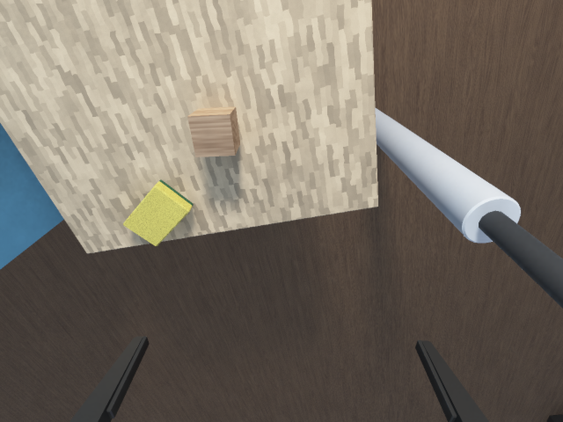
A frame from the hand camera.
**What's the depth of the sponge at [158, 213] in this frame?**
458 millimetres.

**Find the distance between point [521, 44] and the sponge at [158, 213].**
1318 millimetres.

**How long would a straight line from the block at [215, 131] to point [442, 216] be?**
1318 millimetres.

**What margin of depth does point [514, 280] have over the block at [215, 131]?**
1196 millimetres.

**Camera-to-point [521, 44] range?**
1015 millimetres.

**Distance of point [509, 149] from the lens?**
1203 millimetres.

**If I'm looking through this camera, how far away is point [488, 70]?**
1057 millimetres.

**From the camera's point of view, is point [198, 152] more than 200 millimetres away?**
Yes.

